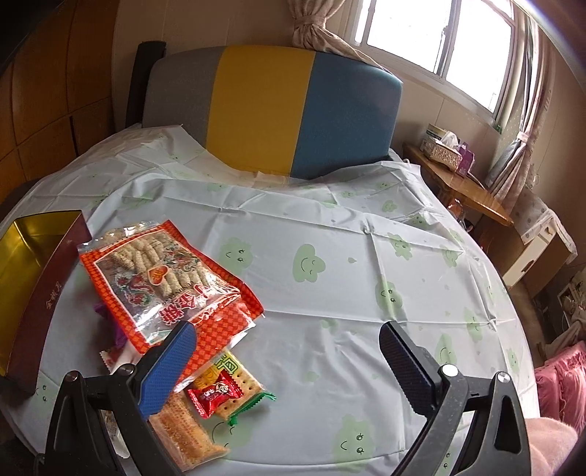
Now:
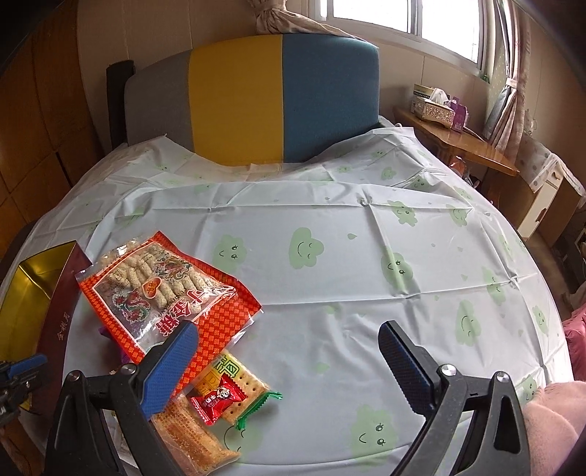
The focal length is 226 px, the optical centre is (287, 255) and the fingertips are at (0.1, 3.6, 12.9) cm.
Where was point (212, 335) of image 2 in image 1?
[215, 331]
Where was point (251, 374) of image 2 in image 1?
[249, 373]
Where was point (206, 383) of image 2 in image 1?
[203, 377]
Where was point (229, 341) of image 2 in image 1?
[231, 340]
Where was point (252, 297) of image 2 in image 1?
[255, 301]
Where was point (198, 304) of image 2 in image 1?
[204, 299]
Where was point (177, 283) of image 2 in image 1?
[184, 276]
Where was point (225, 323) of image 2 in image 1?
[228, 322]
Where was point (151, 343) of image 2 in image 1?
[152, 330]
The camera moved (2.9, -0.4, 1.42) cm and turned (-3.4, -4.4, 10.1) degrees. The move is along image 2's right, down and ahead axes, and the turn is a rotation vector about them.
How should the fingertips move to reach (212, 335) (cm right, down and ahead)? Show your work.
In image 1: (215, 331)
Lens distortion: too large to triangulate
Estimated depth ~ 18.8 cm
Right of the camera ~ -6.9 cm
Down from the camera ~ 7.3 cm
Offset = (right, down, depth) - fingertips = (-6.9, 7.3, 18.8) - (0.1, 3.6, 12.9) = (-7.0, 3.7, 5.9) cm
Between the fingers? no
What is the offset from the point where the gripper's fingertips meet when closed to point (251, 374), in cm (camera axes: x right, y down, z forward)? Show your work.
In image 1: (249, 373)
Lens distortion: large, but it has little effect on this depth
Without the rotation = (249, 373) rotated by (3.4, 4.4, -10.1) degrees = (287, 359)
Disparity in x = 287 - 251 = 36 px
Pixels from centre = 287 - 287 = 0 px
Depth = (focal length * move right - pixels from centre * move ahead) / disparity = (226 * 2.9 - 0 * 1.42) / 36 = (655.4 - 0) / 36 = 655.4 / 36 = 18.2 cm
Right of the camera ~ -3.3 cm
Down from the camera ~ 10.7 cm
Offset = (right, down, depth) - fingertips = (-3.3, 10.7, 18.2) - (0.1, 3.6, 12.9) = (-3.4, 7.1, 5.3) cm
Between the fingers? no
